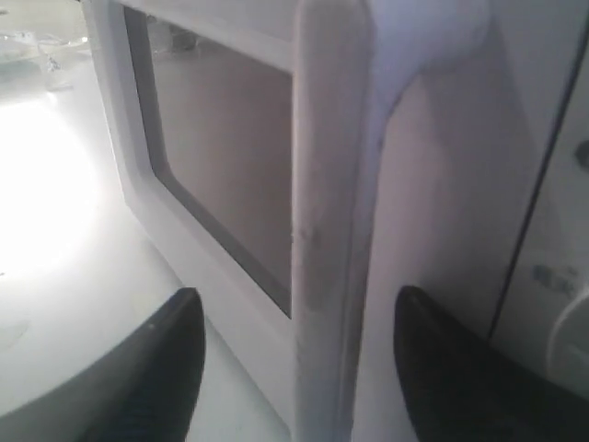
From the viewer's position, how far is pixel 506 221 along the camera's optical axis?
9.2cm

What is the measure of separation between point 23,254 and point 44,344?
0.388 ft

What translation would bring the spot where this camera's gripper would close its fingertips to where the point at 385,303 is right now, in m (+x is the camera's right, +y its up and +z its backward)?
(0.024, 0.005, -0.007)

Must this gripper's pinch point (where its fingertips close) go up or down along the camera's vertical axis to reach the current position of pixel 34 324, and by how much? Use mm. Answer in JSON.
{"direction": "down", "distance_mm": 54}

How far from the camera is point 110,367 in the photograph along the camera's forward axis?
0.082 metres

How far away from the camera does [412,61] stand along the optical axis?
79 mm

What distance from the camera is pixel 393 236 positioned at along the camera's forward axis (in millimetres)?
117

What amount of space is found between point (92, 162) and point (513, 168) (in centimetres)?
54.3

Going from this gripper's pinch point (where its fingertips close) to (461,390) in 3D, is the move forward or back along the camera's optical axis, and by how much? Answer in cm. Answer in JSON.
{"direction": "back", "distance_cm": 2.9}

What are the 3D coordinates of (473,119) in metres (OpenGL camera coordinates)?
(0.036, 0.016, -0.092)

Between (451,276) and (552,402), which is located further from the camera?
(451,276)

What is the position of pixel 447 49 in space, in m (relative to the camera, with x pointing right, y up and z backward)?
(0.028, 0.027, -0.082)

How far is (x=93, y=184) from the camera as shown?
1.642ft

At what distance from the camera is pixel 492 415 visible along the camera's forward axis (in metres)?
0.079

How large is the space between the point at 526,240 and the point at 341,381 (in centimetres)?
5.9

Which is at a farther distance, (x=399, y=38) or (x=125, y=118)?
(x=125, y=118)

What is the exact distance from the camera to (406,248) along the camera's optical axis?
4.53 inches

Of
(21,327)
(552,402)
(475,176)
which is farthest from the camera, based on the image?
(21,327)

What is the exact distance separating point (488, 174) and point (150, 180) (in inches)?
11.94

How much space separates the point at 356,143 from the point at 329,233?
0.82 inches

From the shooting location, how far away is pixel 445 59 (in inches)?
3.31

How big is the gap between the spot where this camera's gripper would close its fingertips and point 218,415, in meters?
0.178

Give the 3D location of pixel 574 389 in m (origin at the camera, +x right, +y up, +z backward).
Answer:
(0.046, -0.031, -0.074)

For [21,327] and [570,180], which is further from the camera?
[21,327]

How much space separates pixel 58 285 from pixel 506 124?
359 millimetres

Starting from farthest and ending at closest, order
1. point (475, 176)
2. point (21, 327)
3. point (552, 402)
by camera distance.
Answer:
point (21, 327)
point (475, 176)
point (552, 402)

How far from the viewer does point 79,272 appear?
14.60 inches
